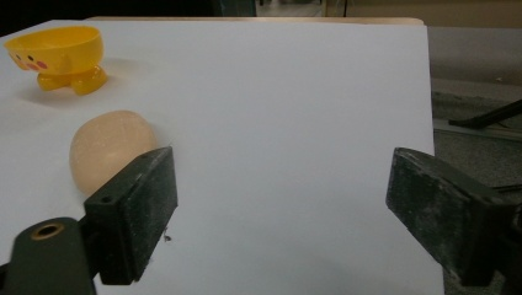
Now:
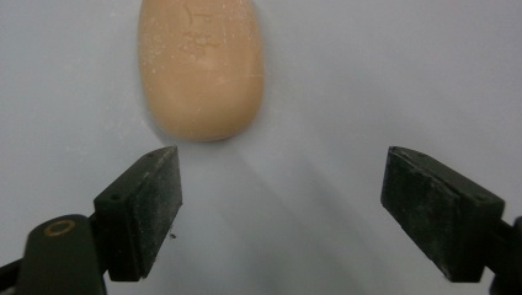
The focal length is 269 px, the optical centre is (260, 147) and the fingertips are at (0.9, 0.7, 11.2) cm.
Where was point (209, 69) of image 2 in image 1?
[114, 156]
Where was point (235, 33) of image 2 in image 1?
[131, 133]
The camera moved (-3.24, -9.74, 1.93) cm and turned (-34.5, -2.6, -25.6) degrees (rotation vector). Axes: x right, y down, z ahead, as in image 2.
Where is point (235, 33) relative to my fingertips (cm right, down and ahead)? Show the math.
Match in image 1: (131, 133)
Lens distortion: small
Corrected for the turn = (131, 133) rotated by (34.5, 2.6, 25.6) degrees = (173, -130)
Parallax in y = -130 − 33 = -163 px
Pixels from centre = -130 − 147 = -277 px
Depth = (focal length × move down − pixels from centre × move ahead) / parallax = (269 × (-9.74) − (-277) × 1.93) / (-163) = (-2620.06 − (-534.61)) / (-163) = -2085.45 / (-163) = 12.8 cm
Right of the camera = (x − centre x) × depth / focal length = (235 − 260) × 12.8 / 269 = -1.2 cm
Down from the camera = (y − centre y) × depth / focal length = (33 − 147) × 12.8 / 269 = -5.4 cm
From the fingertips = (right, down, depth) − fingertips = (-1.2, -5.4, 12.8) − (0.9, 0.7, 11.2) = (-2.1, -6.1, 1.6) cm
Between the fingers? no
